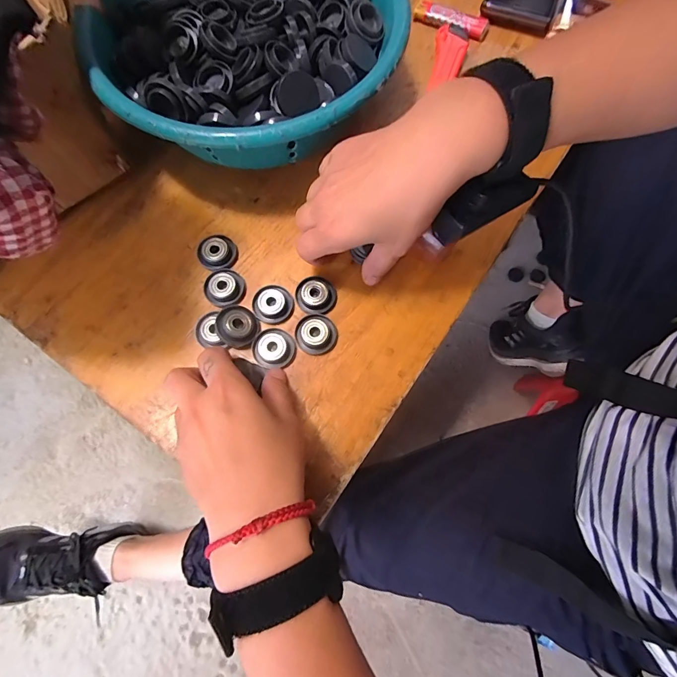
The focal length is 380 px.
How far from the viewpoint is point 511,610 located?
0.417 meters

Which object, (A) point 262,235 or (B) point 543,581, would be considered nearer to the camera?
(A) point 262,235

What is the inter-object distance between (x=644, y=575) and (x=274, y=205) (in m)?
0.434

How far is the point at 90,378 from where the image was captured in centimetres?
29.8

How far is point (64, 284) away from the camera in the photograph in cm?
32.4

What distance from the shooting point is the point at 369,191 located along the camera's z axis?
0.224 meters

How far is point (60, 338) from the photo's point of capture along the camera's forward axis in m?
0.309

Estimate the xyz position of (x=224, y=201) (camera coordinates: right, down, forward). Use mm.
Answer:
(-106, -127, 353)

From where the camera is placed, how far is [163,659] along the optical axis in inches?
26.48

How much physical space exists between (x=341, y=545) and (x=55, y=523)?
57.6cm

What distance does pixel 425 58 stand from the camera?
0.412m

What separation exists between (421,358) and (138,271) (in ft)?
0.823

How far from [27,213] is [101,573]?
59.3 centimetres

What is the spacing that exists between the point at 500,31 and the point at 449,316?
1.117ft

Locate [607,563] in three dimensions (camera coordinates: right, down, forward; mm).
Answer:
(234, 196, 332)

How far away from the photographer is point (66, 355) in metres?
0.305

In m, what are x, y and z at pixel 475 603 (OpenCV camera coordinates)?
(0.157, 0.304, 0.437)

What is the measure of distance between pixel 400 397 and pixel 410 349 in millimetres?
40

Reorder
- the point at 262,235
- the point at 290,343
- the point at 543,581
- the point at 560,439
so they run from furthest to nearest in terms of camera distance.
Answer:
the point at 560,439
the point at 543,581
the point at 262,235
the point at 290,343

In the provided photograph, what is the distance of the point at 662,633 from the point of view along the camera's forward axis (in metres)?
0.306

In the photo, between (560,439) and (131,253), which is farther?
(560,439)

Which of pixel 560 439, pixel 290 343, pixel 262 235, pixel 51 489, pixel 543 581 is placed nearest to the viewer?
pixel 290 343

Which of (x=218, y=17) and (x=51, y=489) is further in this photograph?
(x=51, y=489)
